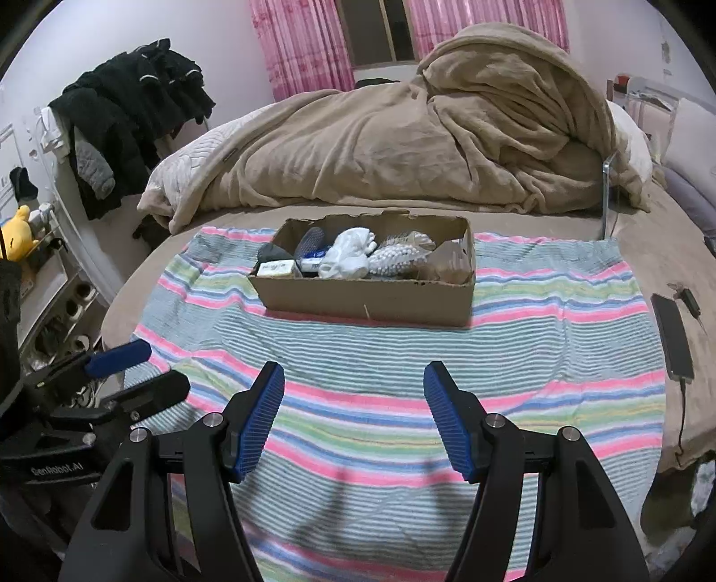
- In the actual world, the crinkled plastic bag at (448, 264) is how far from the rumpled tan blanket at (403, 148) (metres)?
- Straight line: 0.332 m.
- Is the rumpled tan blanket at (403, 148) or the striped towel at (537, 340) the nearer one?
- The striped towel sits closer.
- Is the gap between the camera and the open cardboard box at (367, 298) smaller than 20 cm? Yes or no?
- no
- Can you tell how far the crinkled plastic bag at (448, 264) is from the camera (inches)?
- Maybe 10.4 in.
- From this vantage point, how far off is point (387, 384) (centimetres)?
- 25.6 cm or so.
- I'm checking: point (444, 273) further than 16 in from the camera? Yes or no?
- no
